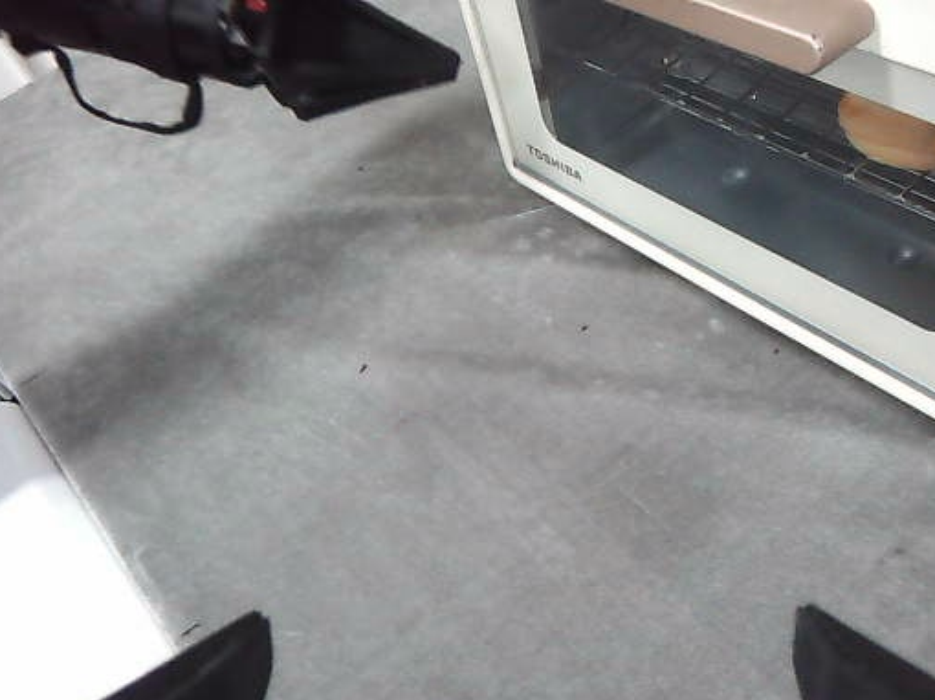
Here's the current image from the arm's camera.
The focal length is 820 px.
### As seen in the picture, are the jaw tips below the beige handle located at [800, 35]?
yes

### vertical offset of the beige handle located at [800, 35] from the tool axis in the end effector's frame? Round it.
up by 4in

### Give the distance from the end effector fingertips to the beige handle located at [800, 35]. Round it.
approx. 8in

